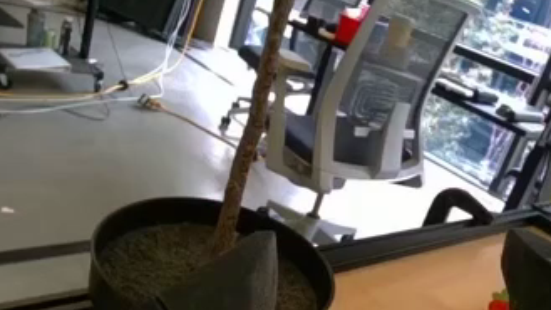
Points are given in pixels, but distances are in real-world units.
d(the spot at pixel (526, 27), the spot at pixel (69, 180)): 2.80 m
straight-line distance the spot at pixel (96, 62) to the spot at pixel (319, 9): 1.37 m
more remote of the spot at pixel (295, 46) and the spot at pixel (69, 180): the spot at pixel (295, 46)
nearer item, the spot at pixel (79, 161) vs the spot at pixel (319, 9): the spot at pixel (79, 161)
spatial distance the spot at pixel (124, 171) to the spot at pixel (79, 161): 0.18 m
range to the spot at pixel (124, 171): 2.38 m
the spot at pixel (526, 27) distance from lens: 3.32 m
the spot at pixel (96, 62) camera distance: 3.33 m
